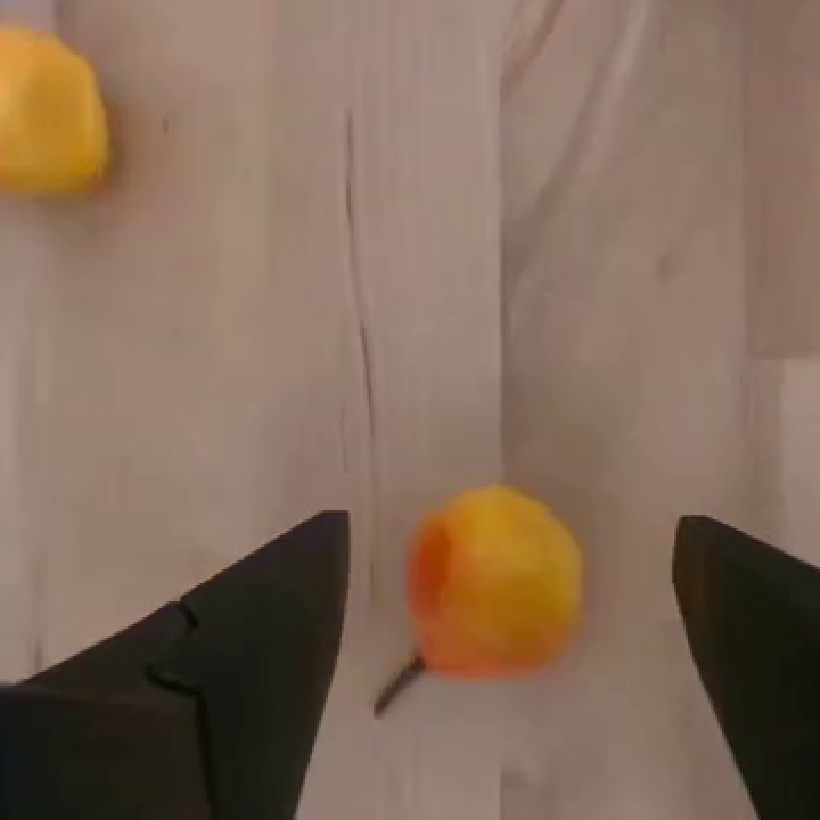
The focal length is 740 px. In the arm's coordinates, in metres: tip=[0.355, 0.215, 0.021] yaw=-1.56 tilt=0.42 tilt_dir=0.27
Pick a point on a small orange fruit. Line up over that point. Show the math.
Small orange fruit: pixel (490, 579)
Where the gripper would land: (528, 535)
Gap right in the picture ≈ -0.006 m
Gap up in the picture ≈ -0.006 m
Picture right, in the arm's axes = (cos(yaw), sin(yaw)) = (cos(-1.56), sin(-1.56)) = (0.011, -1.000)
Picture up, in the arm's axes = (-sin(yaw), cos(yaw)) = (1.000, 0.011)
Move = gap right * picture right + gap up * picture up = -0.006 * (0.011, -1.000) + (-0.006) * (1.000, 0.011) = (-0.006, 0.006) m
Goal = tip + move = (0.355, 0.215) + (-0.006, 0.006) = (0.349, 0.221) m
Length of the move = sqrt((-0.006)^2 + 0.006^2) = 0.008 m
Already lined up (within 0.02 m)? 0.008 < 0.02, so yes
